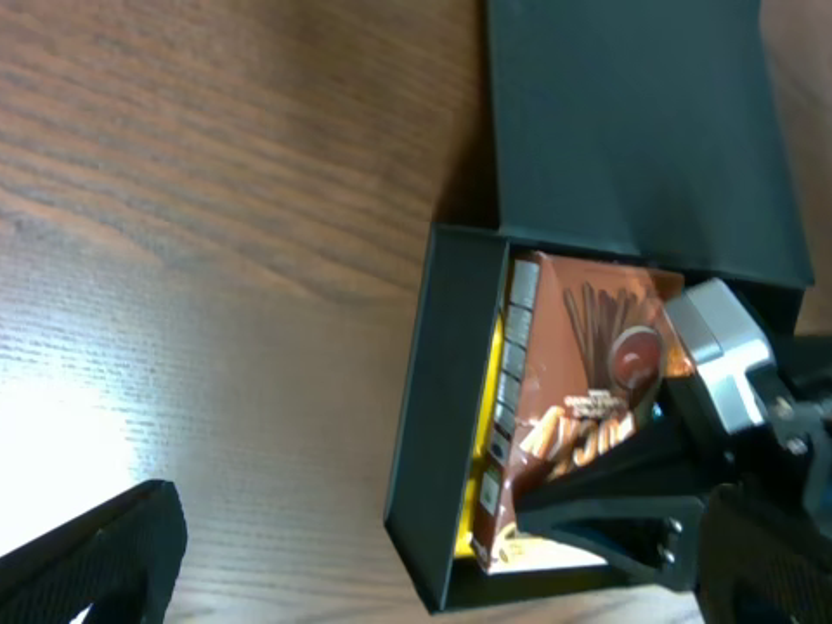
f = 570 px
The horizontal offset in the image from the tool tip to the box at <645, 174> is 4 in right.
The approach-axis offset between the TCP and the box at <645, 174> is 8 in.
